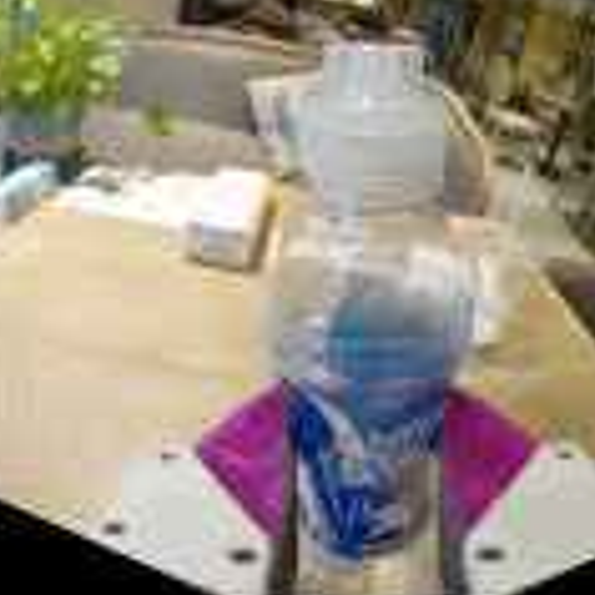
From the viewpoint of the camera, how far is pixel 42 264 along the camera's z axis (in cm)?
42.6

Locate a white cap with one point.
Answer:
(375, 118)

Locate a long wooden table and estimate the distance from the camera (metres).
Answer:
(78, 310), 0.389 metres

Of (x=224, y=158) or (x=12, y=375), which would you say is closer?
(x=12, y=375)

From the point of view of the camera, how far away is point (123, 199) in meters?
0.569

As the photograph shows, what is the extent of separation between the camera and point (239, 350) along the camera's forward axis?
392 millimetres

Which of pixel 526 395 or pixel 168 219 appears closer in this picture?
pixel 526 395

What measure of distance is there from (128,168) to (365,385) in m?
0.655

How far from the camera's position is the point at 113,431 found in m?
0.298

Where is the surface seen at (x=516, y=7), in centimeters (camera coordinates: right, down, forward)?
(307.1, -408.3, 471.4)

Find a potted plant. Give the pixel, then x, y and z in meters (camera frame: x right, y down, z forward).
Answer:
[37, 57], at (-0.366, -0.289, 0.446)

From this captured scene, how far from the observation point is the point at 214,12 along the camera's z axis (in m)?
3.663

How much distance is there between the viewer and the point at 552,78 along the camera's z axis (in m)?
5.063

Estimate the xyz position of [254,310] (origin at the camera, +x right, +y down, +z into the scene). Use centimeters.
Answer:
(-4.3, 1.3, 44.2)

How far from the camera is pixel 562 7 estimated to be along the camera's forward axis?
14.830 feet

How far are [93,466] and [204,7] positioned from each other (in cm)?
464.0

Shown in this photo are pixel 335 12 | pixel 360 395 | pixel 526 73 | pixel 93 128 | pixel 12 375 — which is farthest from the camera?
pixel 526 73

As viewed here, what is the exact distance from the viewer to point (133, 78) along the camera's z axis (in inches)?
55.09

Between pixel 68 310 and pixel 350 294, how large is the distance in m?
0.375

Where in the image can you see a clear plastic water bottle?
(370, 335)

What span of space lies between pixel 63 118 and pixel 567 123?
486.4cm

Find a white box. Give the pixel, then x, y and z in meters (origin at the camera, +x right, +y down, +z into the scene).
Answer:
(234, 219), at (-0.070, -0.083, 0.473)
